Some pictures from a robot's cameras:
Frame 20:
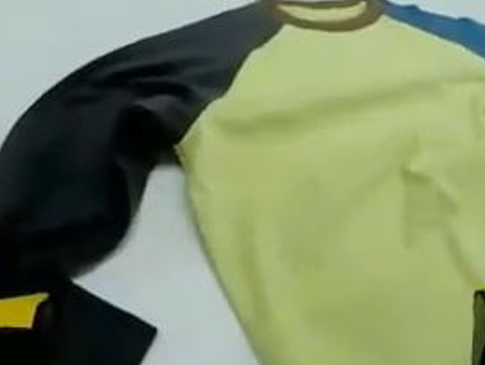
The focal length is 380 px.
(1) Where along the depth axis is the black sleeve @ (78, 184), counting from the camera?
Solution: 0.210 m.
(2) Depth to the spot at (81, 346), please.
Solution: 0.165 m.
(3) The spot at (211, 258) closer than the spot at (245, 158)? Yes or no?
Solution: Yes.
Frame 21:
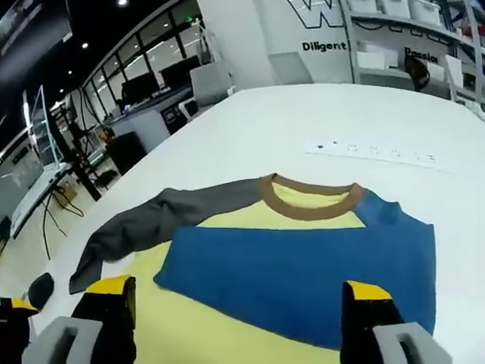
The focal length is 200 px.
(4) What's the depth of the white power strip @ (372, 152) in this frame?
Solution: 0.289 m.
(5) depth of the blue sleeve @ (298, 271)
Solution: 0.167 m.
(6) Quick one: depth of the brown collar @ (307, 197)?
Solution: 0.243 m.
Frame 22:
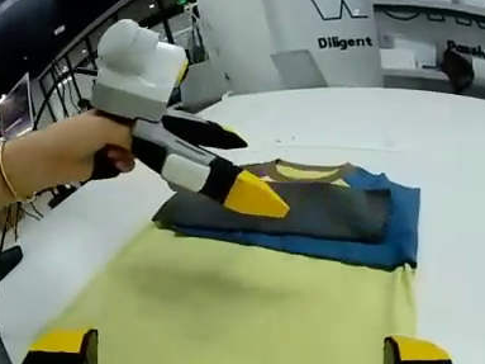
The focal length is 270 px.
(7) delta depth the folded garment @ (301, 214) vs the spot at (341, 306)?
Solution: 0.112 m.
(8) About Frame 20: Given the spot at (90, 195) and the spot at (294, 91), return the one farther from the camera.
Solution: The spot at (294, 91).
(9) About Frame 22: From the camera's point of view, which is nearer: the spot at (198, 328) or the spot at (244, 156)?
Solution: The spot at (198, 328).
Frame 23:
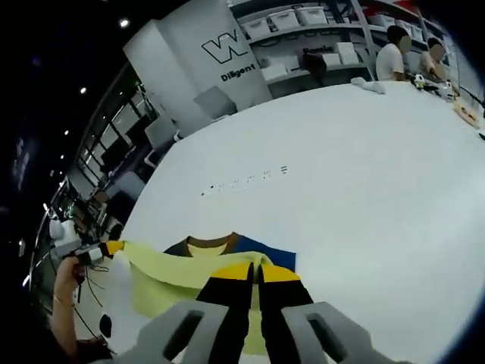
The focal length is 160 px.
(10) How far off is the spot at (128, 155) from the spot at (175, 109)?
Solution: 1.265 m.
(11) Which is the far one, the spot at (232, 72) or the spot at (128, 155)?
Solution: The spot at (128, 155).
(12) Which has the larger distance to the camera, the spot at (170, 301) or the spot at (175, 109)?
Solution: The spot at (175, 109).
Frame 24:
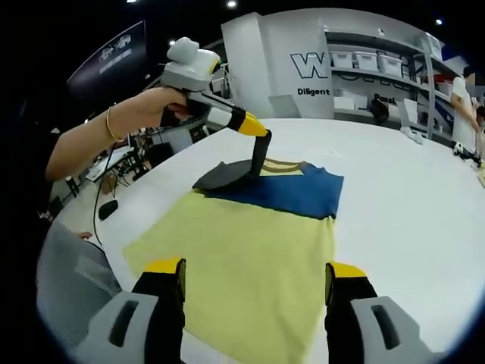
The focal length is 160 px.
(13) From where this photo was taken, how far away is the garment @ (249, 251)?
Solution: 0.226 m.
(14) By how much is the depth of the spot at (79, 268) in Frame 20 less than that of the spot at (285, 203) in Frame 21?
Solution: 0.052 m.
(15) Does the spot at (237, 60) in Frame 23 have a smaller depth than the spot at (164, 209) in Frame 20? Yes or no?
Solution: No.
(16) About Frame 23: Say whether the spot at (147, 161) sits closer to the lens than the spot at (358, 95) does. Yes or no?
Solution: No.
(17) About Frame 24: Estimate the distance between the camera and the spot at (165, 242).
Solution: 0.260 m.
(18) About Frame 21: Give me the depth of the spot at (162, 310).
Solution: 0.163 m.
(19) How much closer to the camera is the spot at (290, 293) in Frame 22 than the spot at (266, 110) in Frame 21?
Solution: 0.354 m.
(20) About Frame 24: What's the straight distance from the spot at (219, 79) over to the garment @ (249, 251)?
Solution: 3.800 m.
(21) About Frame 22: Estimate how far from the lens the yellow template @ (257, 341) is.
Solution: 0.184 m.
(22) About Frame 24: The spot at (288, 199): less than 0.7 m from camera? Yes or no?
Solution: Yes.
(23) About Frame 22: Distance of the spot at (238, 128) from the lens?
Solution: 0.715 m.
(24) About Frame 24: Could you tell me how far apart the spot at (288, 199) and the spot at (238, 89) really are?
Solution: 2.617 m.
